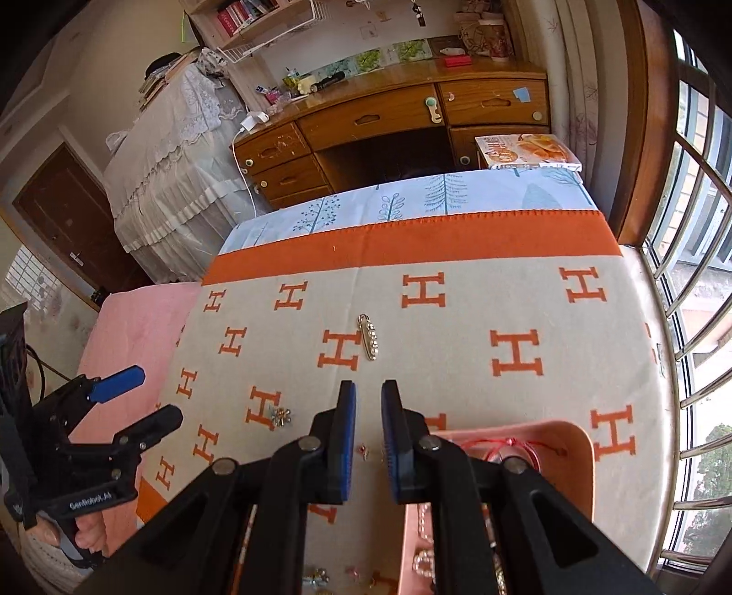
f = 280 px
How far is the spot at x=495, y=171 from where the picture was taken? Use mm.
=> 355 mm
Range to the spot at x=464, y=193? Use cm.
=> 35.0 cm
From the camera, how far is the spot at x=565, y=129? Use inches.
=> 21.4 in
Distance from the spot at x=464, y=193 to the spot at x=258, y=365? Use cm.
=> 35.5 cm
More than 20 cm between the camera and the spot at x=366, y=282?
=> yes
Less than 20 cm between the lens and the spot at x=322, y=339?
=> no
